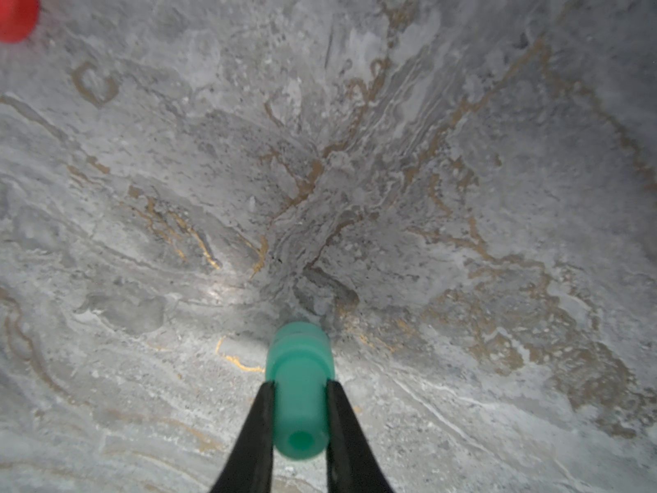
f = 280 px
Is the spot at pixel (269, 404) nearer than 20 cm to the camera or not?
yes

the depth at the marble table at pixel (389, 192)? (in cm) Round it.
approx. 10 cm

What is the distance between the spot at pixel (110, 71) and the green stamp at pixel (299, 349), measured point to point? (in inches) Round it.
approx. 4 in

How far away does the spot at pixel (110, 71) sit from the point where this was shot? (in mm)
approx. 82 mm

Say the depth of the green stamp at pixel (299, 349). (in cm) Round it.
approx. 10 cm

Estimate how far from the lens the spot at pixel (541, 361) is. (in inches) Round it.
approx. 5 in

